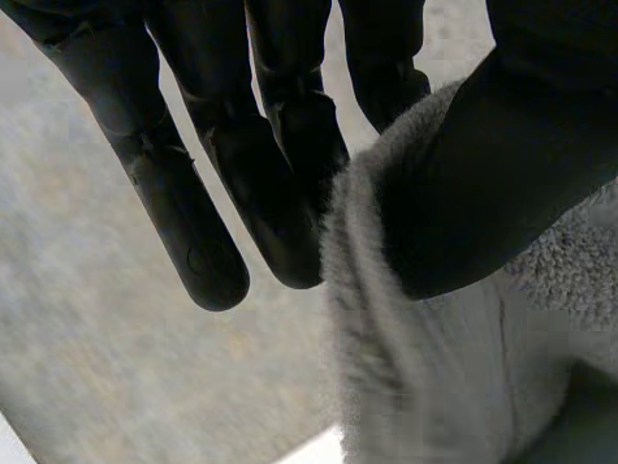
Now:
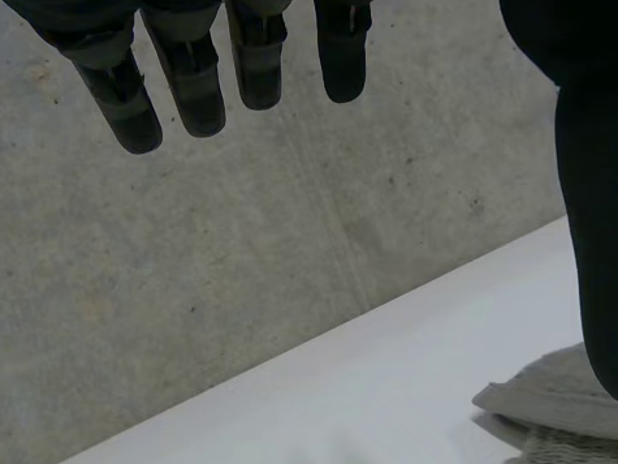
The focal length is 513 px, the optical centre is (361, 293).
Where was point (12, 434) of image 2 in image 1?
out of view
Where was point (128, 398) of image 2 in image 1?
[280, 428]
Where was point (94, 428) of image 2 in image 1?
[252, 459]
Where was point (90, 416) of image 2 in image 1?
[247, 448]
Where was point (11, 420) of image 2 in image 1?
[178, 458]
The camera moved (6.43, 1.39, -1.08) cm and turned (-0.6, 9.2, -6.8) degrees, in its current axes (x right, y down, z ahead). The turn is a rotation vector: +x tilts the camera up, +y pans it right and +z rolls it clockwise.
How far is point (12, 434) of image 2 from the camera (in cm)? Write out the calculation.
Same point in image 1: out of view, so can't triangulate
Depth by eye ≈ 57.5 cm
